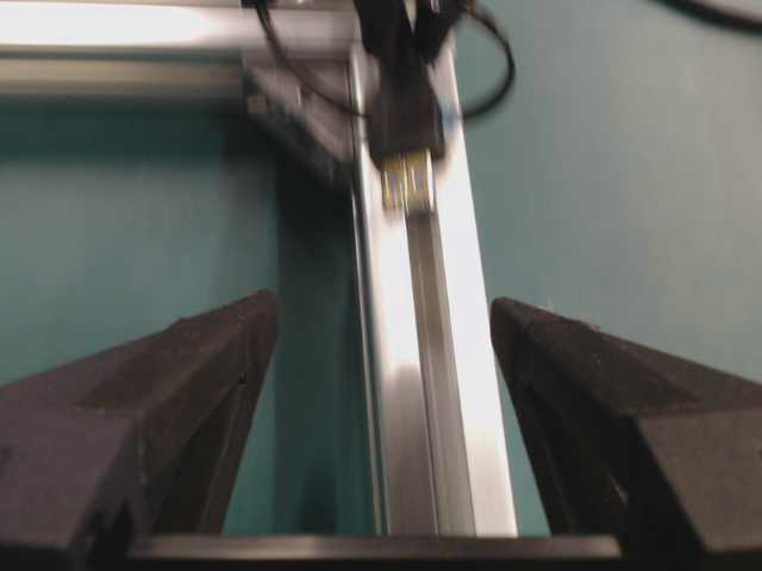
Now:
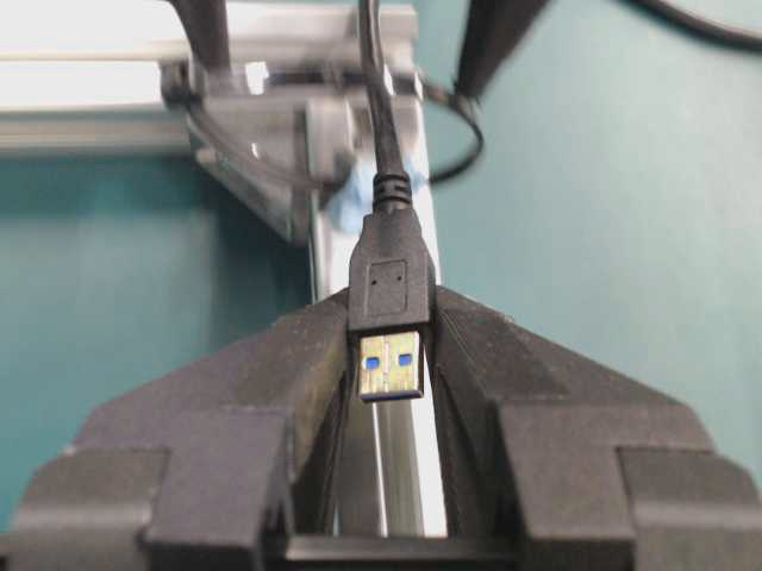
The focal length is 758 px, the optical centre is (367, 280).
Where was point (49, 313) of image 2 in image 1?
[109, 244]
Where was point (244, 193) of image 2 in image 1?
[290, 138]
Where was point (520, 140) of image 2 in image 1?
[540, 104]
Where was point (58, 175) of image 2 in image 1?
[118, 124]
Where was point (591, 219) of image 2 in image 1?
[606, 174]
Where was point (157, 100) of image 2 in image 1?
[216, 46]
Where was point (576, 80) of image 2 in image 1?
[590, 53]
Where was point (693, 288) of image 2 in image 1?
[703, 237]
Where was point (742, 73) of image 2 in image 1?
[741, 50]
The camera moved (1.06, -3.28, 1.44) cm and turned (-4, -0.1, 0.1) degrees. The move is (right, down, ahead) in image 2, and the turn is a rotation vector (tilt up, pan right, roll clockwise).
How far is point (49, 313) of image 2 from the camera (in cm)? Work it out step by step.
Same point in image 1: (109, 244)
Lens distortion: small
Corrected for the turn = (109, 244) rotated by (4, 0.1, -0.1) degrees = (109, 191)
Parallax in y = 191 - 313 = -122 px
Pixels from centre = 191 - 280 = -89 px
Depth = (focal length * move down - pixels from centre * move ahead) / parallax = (758 * (-3.28) - (-89) * 1.44) / (-122) = (-2486.24 - (-128.16)) / (-122) = -2358.08 / (-122) = 19.3 cm
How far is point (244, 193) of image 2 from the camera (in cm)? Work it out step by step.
Same point in image 1: (290, 138)
Lens distortion: small
Corrected for the turn = (290, 138) rotated by (4, 0.1, -0.1) degrees = (290, 83)
Parallax in y = 83 - 193 = -110 px
Pixels from centre = 83 - 280 = -197 px
Depth = (focal length * move down - pixels from centre * move ahead) / parallax = (758 * (-3.28) - (-197) * 1.44) / (-110) = (-2486.24 - (-283.68)) / (-110) = -2202.56 / (-110) = 20.0 cm
